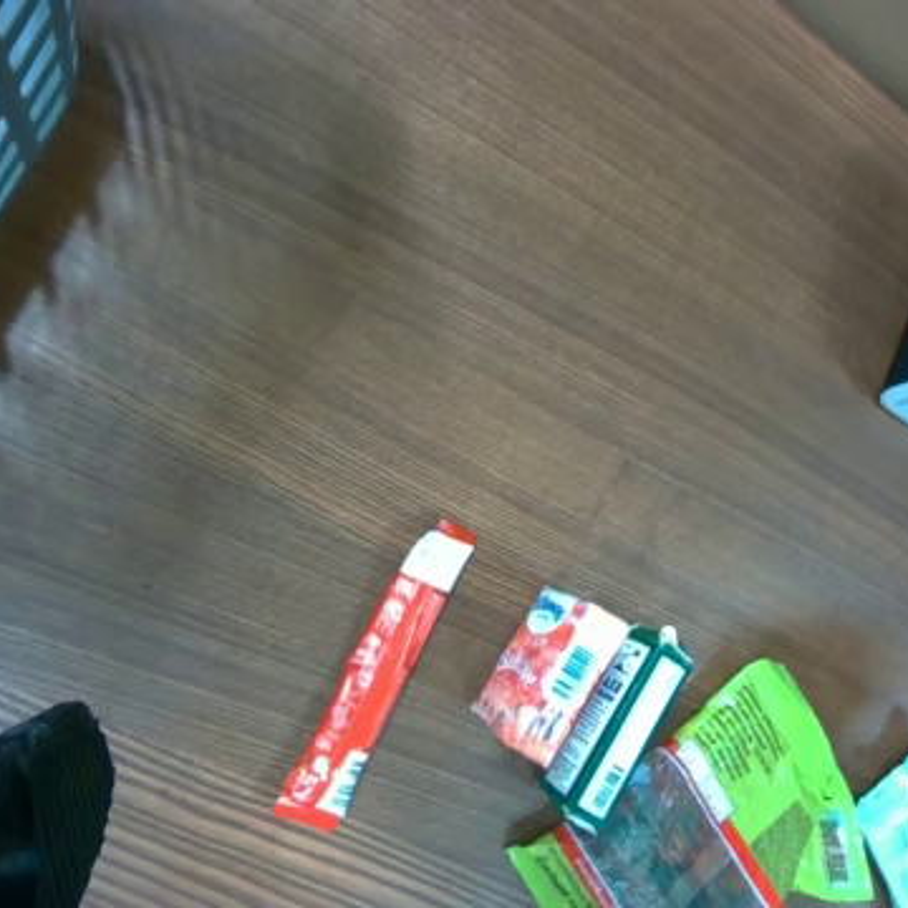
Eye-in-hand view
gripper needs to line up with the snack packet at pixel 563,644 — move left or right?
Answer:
Right
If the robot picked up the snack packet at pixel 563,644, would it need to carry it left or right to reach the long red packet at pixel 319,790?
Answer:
Left
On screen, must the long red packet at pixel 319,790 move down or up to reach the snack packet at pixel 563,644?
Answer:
Up
